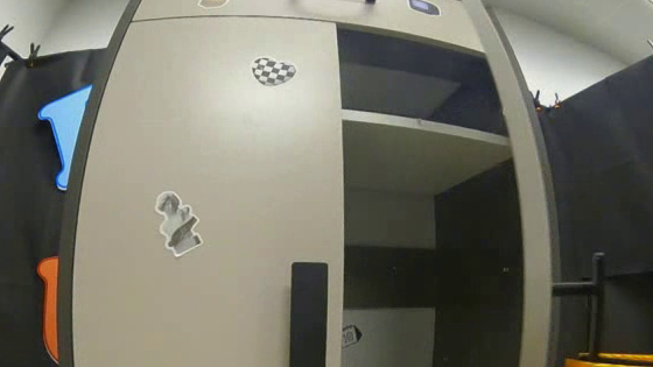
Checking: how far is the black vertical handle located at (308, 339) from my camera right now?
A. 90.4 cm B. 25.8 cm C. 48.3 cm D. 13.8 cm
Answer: B. 25.8 cm
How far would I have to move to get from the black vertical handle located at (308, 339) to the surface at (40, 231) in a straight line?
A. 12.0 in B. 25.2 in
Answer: B. 25.2 in
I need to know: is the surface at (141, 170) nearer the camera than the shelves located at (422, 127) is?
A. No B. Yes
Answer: B. Yes
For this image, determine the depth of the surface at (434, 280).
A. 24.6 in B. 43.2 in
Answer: A. 24.6 in
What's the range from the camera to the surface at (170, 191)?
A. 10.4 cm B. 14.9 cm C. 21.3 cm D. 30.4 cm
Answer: D. 30.4 cm
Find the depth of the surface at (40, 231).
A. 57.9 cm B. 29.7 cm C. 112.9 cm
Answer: A. 57.9 cm
